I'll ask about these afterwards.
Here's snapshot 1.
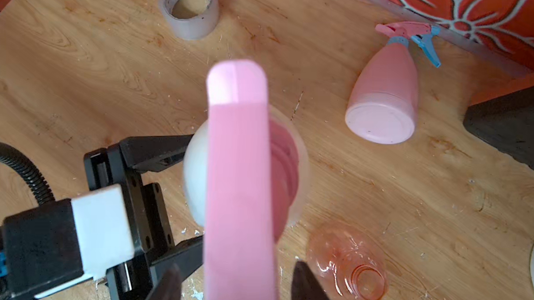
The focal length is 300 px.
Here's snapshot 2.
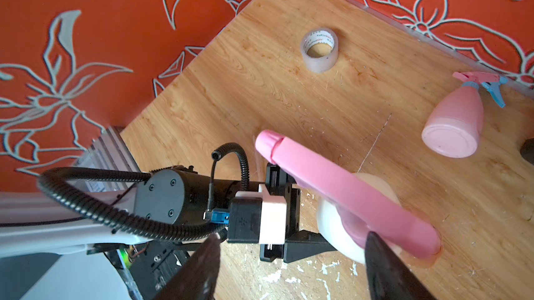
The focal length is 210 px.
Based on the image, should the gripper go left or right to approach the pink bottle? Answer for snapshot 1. right
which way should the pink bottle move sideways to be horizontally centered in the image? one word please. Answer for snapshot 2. left
